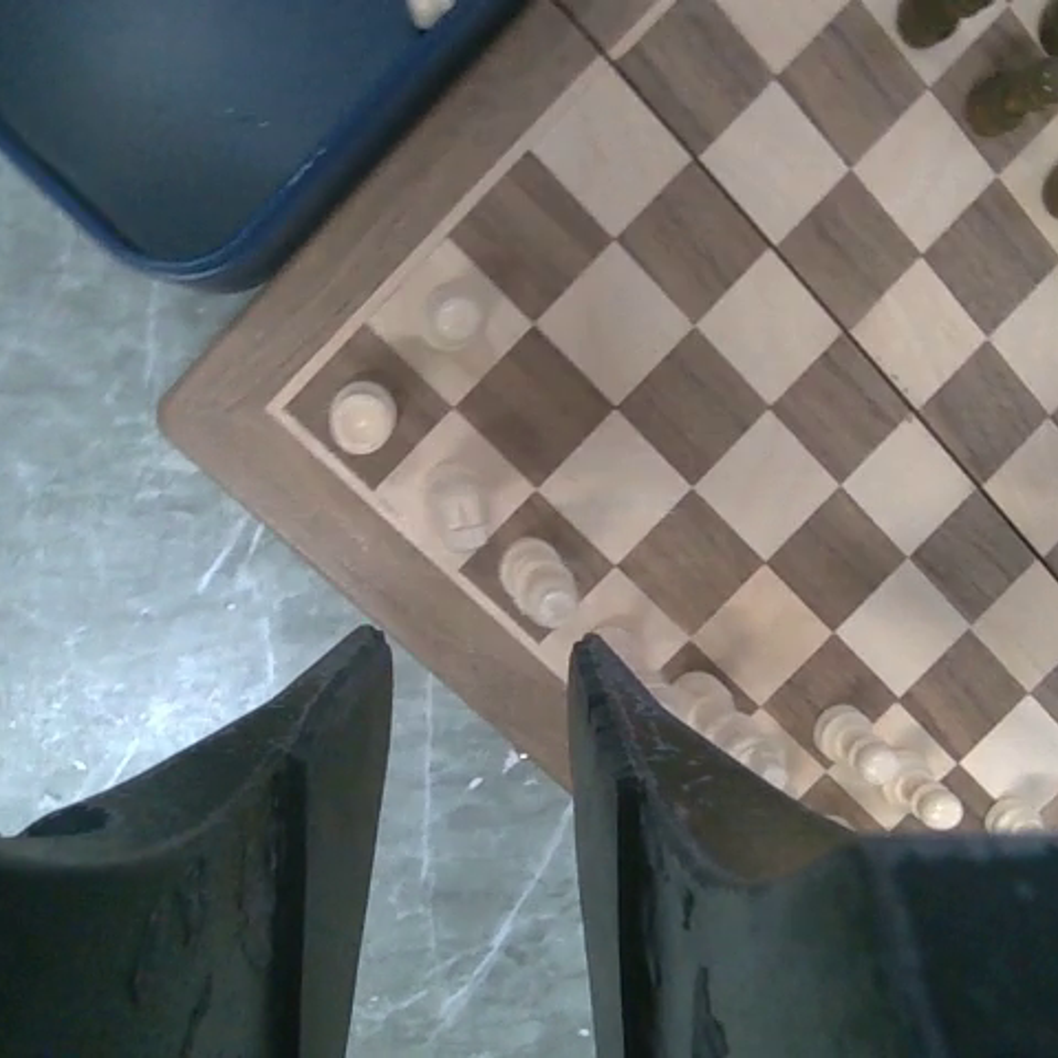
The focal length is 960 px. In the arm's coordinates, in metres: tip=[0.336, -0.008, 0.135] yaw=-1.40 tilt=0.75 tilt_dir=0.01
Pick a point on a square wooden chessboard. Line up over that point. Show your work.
Square wooden chessboard: pixel (810, 395)
Where the gripper would land: (436, 543)
Gap right in the picture ≈ 0.101 m
Gap up in the picture ≈ 0.039 m
Picture right, in the arm's axes = (cos(yaw), sin(yaw)) = (cos(-1.40), sin(-1.40)) = (0.170, -0.985)
Picture up, in the arm's axes = (-sin(yaw), cos(yaw)) = (0.985, 0.170)
Move = gap right × picture right + gap up × picture up = 0.101 × (0.170, -0.985) + 0.039 × (0.985, 0.170) = (0.056, -0.093) m
Target = tip + move = (0.336, -0.008) + (0.056, -0.093) = (0.392, -0.101) m
Distance to move = √(0.056² + (-0.093)²) = 0.109 m
Lined up before the move (within 0.02 m)? 0.109 ≥ 0.02, so no
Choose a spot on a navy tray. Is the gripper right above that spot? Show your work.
Navy tray: pixel (199, 115)
Where the gripper would land: (436, 543)
Gap right in the picture ≈ -0.060 m
Gap up in the picture ≈ 0.110 m
Picture right, in the arm's axes = (cos(yaw), sin(yaw)) = (cos(-1.40), sin(-1.40)) = (0.170, -0.985)
Picture up, in the arm's axes = (-sin(yaw), cos(yaw)) = (0.985, 0.170)
Move = gap right × picture right + gap up × picture up = -0.060 × (0.170, -0.985) + 0.110 × (0.985, 0.170) = (0.098, 0.078) m
Target = tip + move = (0.336, -0.008) + (0.098, 0.078) = (0.434, 0.070) m
Distance to move = √(0.098² + 0.078²) = 0.125 m
Lined up (within 0.02 m)? 0.125 ≥ 0.02, so no
